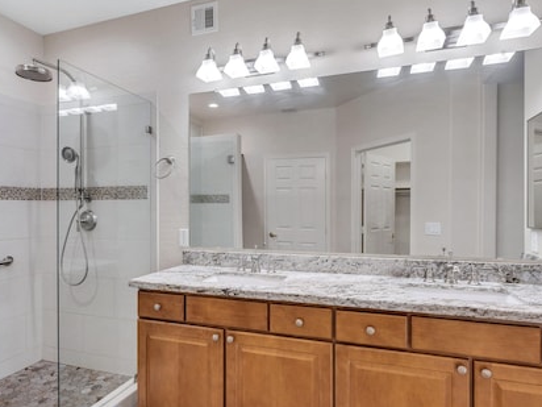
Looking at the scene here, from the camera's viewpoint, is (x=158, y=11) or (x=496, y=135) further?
(x=158, y=11)

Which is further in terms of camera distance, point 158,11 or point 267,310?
point 158,11

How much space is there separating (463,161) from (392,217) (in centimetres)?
46

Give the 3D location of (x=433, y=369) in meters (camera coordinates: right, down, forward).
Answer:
(0.64, 0.66, 1.41)

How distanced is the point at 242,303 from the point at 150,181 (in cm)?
127

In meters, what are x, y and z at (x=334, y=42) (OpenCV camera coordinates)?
(0.37, -0.94, 2.20)

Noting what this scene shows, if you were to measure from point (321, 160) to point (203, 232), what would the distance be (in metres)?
0.91

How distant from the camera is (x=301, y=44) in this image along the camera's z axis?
2197 mm

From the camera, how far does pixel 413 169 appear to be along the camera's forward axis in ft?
6.68

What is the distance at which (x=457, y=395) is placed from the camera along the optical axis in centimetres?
137

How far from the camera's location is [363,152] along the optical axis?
2.14 m

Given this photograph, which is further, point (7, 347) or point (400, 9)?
point (7, 347)

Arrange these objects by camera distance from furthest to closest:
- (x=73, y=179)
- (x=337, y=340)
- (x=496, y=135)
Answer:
(x=73, y=179), (x=496, y=135), (x=337, y=340)

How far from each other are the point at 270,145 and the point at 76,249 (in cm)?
151

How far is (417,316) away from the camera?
1442mm

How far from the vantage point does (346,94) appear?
2.17 meters

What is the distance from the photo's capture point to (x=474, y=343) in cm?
138

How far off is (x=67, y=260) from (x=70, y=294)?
24 centimetres

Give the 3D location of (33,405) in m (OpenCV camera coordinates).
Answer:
(-1.51, 1.28, 2.13)

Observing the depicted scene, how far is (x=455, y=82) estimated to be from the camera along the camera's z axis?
198 centimetres

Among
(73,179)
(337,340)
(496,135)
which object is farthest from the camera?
(73,179)

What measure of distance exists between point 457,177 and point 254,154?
3.80ft

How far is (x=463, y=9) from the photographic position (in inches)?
78.1
